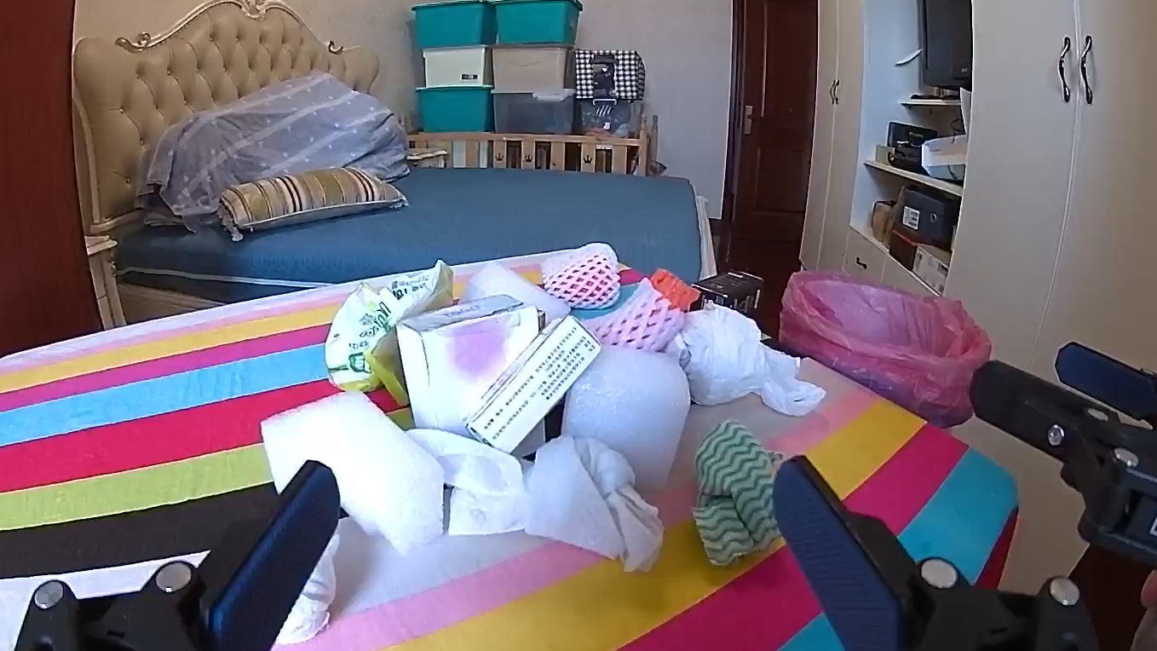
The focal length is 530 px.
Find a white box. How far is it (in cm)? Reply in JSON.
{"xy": [556, 359], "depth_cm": 25.7}
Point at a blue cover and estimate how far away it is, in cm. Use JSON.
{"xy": [462, 216], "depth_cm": 146.3}
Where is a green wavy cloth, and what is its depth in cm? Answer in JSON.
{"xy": [736, 524], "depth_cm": 22.3}
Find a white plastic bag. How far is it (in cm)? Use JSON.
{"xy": [727, 362], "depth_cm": 32.7}
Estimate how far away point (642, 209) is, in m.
1.662
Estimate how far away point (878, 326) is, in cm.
57.2
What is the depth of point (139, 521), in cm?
21.0
